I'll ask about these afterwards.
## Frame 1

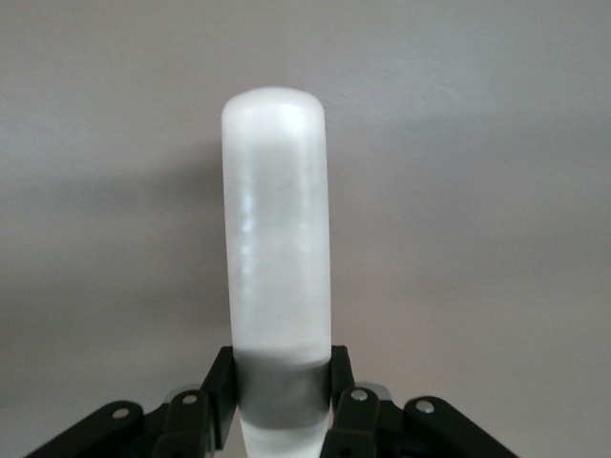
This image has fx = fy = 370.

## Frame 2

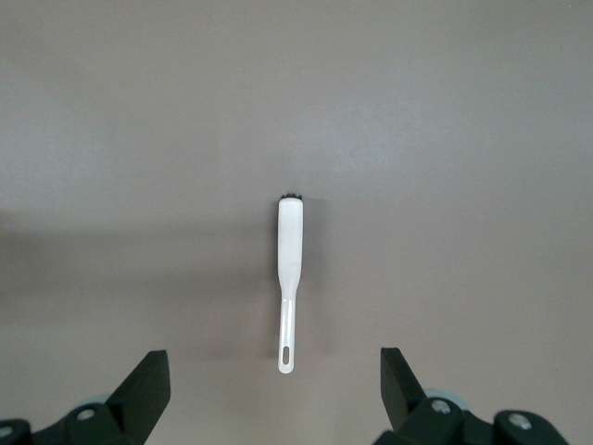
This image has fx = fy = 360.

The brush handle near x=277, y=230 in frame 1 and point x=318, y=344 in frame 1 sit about 46 mm from each other.
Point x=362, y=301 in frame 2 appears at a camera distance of 629 mm.
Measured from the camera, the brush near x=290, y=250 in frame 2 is 570 mm away.
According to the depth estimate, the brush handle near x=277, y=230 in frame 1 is 133 mm from the camera.
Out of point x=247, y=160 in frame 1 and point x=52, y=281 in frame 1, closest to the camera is point x=247, y=160 in frame 1.
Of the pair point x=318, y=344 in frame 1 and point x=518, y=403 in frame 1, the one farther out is point x=518, y=403 in frame 1.
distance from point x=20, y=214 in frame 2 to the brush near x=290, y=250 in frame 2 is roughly 475 mm
